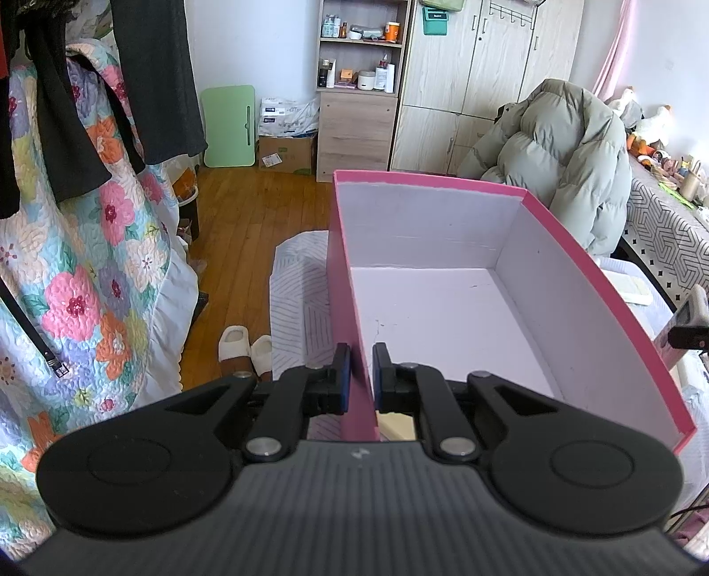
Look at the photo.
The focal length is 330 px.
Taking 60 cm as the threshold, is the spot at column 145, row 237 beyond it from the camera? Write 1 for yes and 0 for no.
1
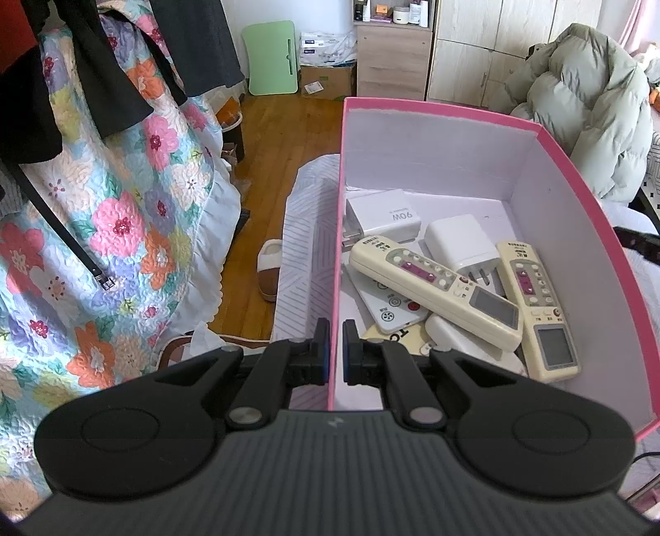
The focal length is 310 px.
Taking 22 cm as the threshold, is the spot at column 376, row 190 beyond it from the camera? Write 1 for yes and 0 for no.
1
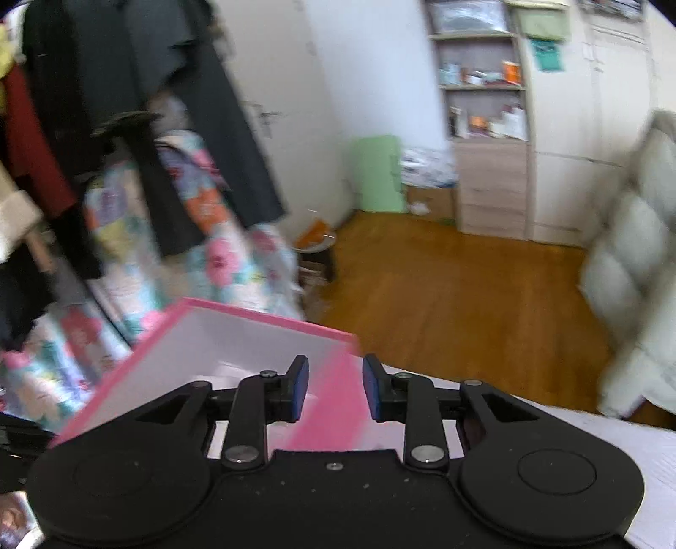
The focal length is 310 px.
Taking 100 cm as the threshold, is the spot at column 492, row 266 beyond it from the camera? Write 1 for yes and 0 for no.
1
